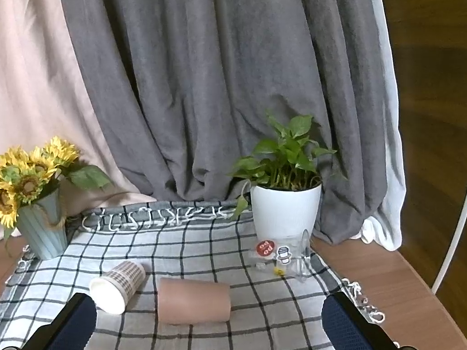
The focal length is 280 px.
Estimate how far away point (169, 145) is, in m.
0.619
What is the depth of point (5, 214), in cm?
44.6
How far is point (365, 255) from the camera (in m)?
0.525
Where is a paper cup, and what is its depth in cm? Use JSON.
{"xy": [110, 289], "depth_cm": 41.6}
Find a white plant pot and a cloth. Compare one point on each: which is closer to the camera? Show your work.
White plant pot: at (281, 214), depth ≈ 48.3 cm
Cloth: at (205, 19), depth ≈ 43.3 cm
Compare the depths: 43.3 < 48.3
Closer: cloth
